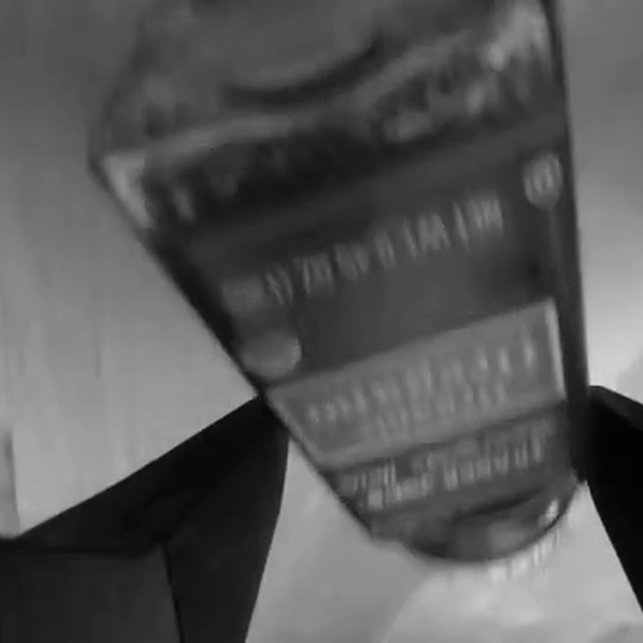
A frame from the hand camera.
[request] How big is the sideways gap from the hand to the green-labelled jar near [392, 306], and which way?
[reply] 0.3 in left
